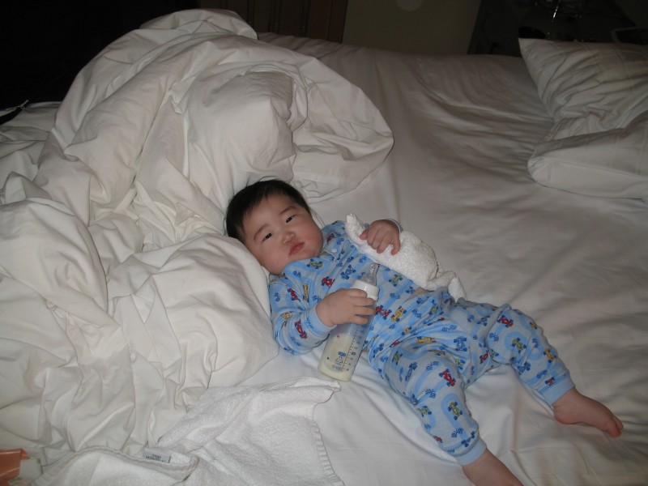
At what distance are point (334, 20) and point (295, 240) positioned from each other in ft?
8.26

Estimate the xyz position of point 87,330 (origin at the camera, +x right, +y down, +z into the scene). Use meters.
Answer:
(-0.48, 0.18, 0.93)

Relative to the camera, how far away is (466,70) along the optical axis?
6.46 feet

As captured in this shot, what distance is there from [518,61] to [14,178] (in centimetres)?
201

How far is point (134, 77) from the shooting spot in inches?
49.3

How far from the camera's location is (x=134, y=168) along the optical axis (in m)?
1.19

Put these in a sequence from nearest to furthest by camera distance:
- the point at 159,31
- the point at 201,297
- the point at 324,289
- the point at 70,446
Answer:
the point at 70,446, the point at 201,297, the point at 324,289, the point at 159,31

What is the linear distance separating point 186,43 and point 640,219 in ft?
4.90

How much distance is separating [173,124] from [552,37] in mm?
2194

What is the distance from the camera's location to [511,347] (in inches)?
41.4

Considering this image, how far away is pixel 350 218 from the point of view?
1227 millimetres

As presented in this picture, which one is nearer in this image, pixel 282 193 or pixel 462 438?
pixel 462 438

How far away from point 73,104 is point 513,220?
132cm

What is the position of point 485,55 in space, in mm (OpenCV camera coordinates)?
(742, -861, 2088)

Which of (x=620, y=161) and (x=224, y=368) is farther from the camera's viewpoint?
(x=620, y=161)

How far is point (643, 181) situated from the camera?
54.9 inches

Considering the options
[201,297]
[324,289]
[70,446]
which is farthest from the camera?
[324,289]

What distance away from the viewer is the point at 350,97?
156 cm

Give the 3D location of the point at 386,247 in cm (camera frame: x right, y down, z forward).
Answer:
(17, 1, 120)

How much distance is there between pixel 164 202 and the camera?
1195 mm

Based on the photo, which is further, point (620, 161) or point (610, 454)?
point (620, 161)

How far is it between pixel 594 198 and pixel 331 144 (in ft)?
2.85

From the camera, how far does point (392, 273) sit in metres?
1.21
